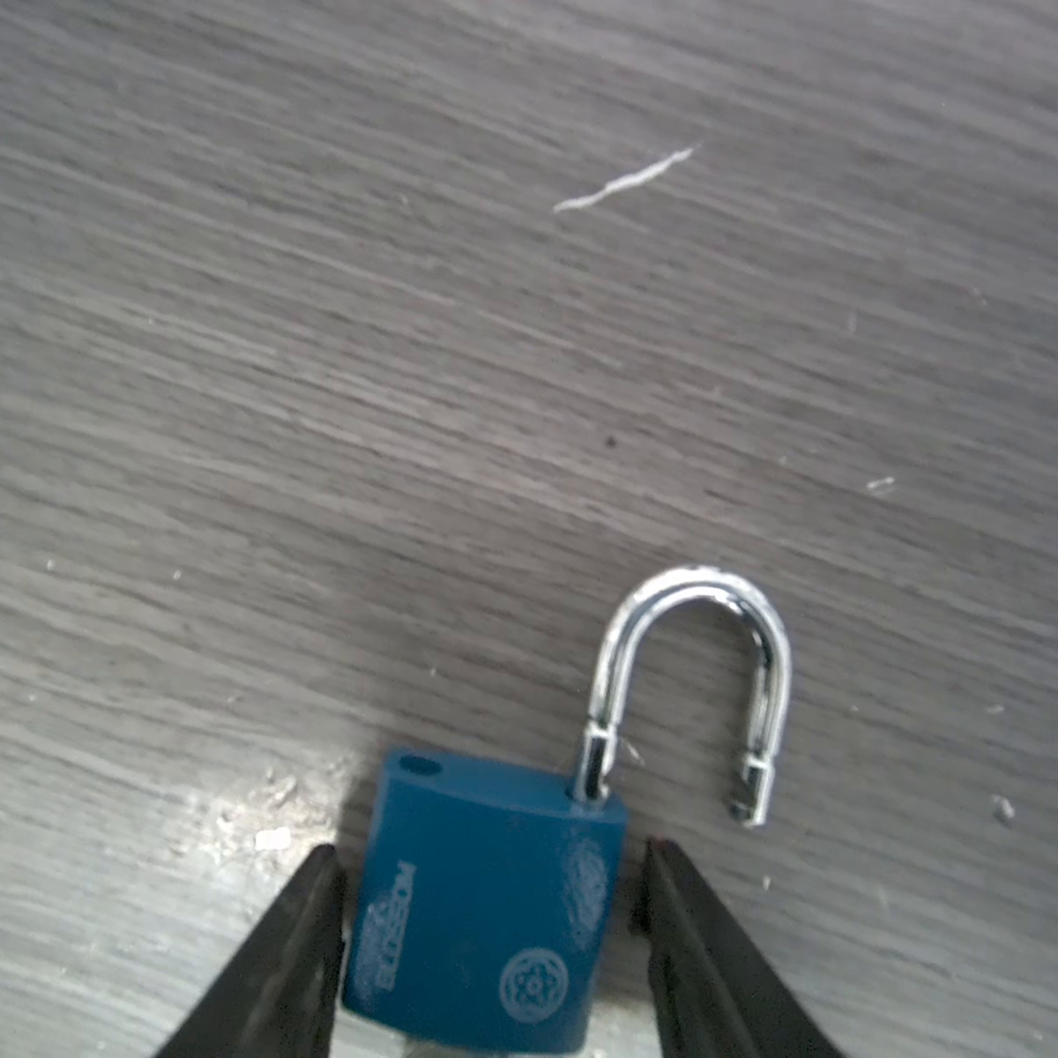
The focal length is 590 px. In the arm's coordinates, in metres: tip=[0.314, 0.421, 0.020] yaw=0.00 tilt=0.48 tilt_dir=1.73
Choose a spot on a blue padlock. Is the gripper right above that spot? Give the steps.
Blue padlock: at (495, 843)
Where the gripper would land: (490, 874)
Gap right in the image ≈ 0.002 m
Gap up in the image ≈ 0.011 m
Image right, in the arm's axes = (cos(yaw), sin(yaw)) = (cos(0.00), sin(0.00)) = (1.000, 0.000)
Image up, in the arm's axes = (-sin(yaw), cos(yaw)) = (0.000, 1.000)
Move = gap right · image right + gap up · image up = 0.002 · (1.000, 0.000) + 0.011 · (0.000, 1.000) = (0.002, 0.011) m
New position = tip + move = (0.314, 0.421) + (0.002, 0.011) = (0.316, 0.432) m
Length of the move = √(0.002² + 0.011²) = 0.011 m
Lined up (within 0.02 m)? 0.011 < 0.02, so yes
